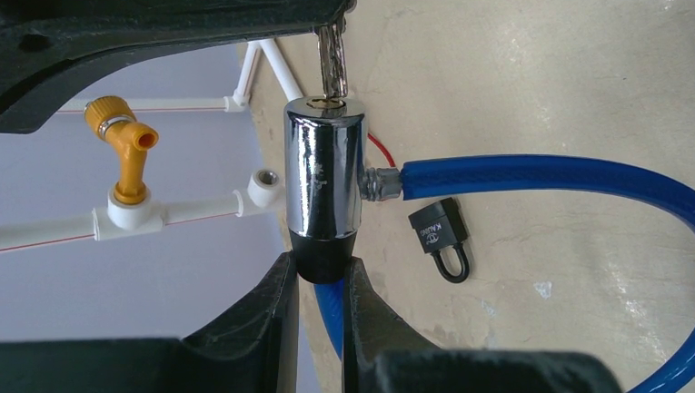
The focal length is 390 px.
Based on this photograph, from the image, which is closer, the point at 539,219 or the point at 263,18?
the point at 263,18

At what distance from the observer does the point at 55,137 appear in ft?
2.180

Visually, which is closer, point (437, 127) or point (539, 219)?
point (539, 219)

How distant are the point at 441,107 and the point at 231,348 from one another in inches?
15.56

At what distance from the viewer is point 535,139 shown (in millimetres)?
341

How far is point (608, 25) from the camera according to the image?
28.6 centimetres

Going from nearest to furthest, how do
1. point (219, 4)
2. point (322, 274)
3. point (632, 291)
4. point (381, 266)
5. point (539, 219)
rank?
point (219, 4) < point (322, 274) < point (632, 291) < point (539, 219) < point (381, 266)

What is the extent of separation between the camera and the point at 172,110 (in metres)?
0.769

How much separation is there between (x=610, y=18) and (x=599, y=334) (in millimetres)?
245

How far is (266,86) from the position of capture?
77.1cm

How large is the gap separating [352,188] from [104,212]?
35.7cm

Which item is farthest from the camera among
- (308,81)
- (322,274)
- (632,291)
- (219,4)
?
(308,81)

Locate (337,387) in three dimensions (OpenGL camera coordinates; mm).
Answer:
(-1, -22, -46)

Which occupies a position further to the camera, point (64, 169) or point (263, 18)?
point (64, 169)

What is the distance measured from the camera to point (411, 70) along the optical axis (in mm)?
451

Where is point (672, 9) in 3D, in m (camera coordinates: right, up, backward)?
(0.213, 0.123, -0.257)

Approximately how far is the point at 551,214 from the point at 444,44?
0.663 feet

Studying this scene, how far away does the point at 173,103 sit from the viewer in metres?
0.766

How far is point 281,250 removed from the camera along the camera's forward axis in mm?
826

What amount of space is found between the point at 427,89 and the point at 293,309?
15.19 inches

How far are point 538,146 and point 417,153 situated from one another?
0.147m

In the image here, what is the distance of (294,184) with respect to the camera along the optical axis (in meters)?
0.115

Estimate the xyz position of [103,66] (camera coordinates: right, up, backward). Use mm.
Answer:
(-77, 41, -121)
